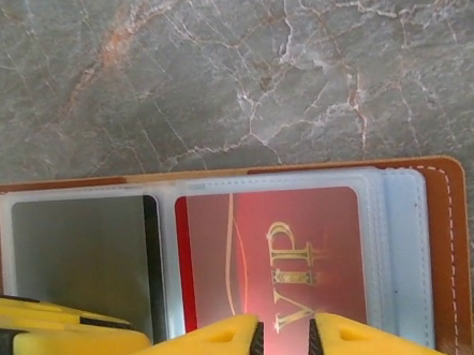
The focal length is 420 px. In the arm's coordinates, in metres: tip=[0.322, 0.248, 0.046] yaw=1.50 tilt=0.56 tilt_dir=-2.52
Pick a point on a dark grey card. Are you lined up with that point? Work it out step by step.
Dark grey card: pixel (77, 242)
Going straight down, the gripper lands at: (309, 308)
Error right in the image ≈ -0.077 m
Error up in the image ≈ 0.012 m
Image right, in the arm's axes = (cos(yaw), sin(yaw)) = (cos(1.50), sin(1.50)) = (0.071, 0.997)
Image up, in the arm's axes = (-sin(yaw), cos(yaw)) = (-0.997, 0.071)
Move = error right × image right + error up × image up = -0.077 × (0.071, 0.997) + 0.012 × (-0.997, 0.071) = (-0.017, -0.076) m
Goal = tip + move = (0.322, 0.248) + (-0.017, -0.076) = (0.305, 0.172) m
Distance to move = √((-0.017)² + (-0.076)²) = 0.078 m
Lined up (within 0.02 m)? 0.078 ≥ 0.02, so no
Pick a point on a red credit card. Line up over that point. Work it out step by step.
Red credit card: pixel (270, 242)
Going straight down, the gripper lands at: (309, 308)
Error right in the image ≈ -0.011 m
Error up in the image ≈ 0.016 m
Image right, in the arm's axes = (cos(yaw), sin(yaw)) = (cos(1.50), sin(1.50)) = (0.071, 0.997)
Image up, in the arm's axes = (-sin(yaw), cos(yaw)) = (-0.997, 0.071)
Move = error right × image right + error up × image up = -0.011 × (0.071, 0.997) + 0.016 × (-0.997, 0.071) = (-0.017, -0.010) m
Goal = tip + move = (0.322, 0.248) + (-0.017, -0.010) = (0.305, 0.238) m
Distance to move = √((-0.017)² + (-0.010)²) = 0.01972 m
Lined up before moving (within 0.02 m)? 0.01972 < 0.02, so yes
